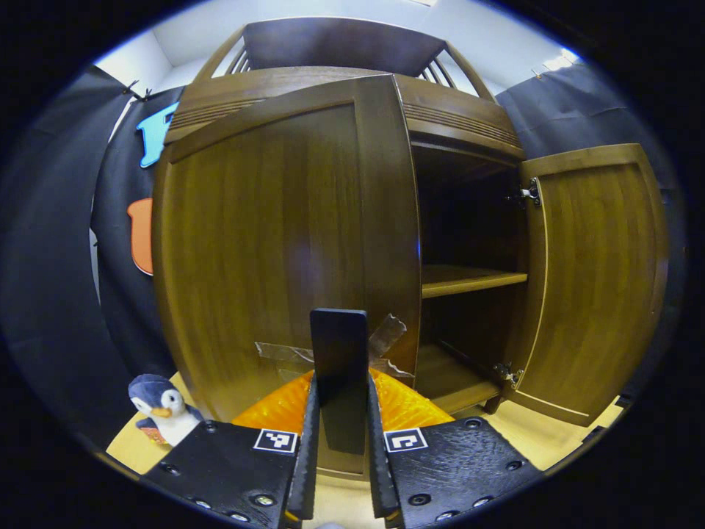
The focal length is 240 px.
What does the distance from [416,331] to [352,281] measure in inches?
2.10

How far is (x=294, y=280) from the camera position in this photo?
0.15 m

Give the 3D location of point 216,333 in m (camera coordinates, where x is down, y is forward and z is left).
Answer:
(0.070, 0.178, 0.123)

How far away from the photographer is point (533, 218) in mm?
283

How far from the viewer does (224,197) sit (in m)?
0.16

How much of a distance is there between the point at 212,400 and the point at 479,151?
515mm

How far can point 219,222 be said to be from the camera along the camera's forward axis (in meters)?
0.17

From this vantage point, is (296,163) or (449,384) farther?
(449,384)

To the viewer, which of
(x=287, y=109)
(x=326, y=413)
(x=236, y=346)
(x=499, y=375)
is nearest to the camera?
(x=326, y=413)

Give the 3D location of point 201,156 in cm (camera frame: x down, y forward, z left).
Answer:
(-11.4, 16.2, 13.8)

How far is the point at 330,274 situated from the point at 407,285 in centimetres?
4.7

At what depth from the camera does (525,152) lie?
281 millimetres

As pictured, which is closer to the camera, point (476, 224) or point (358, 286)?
point (358, 286)

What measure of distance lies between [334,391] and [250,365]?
0.334 feet

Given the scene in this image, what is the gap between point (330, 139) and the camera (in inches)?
5.29

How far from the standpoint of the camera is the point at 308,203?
14.1 centimetres

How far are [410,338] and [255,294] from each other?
0.12 metres

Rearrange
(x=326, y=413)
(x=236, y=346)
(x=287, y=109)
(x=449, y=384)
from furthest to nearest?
(x=449, y=384)
(x=236, y=346)
(x=287, y=109)
(x=326, y=413)

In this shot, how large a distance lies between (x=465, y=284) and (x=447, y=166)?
0.23 meters

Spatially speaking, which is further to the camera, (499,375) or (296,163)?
(499,375)

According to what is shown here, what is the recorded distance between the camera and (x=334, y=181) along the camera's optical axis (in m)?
0.14

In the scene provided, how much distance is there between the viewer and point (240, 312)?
16.9 centimetres

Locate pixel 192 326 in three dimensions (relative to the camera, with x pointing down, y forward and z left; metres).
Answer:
(0.069, 0.185, 0.157)
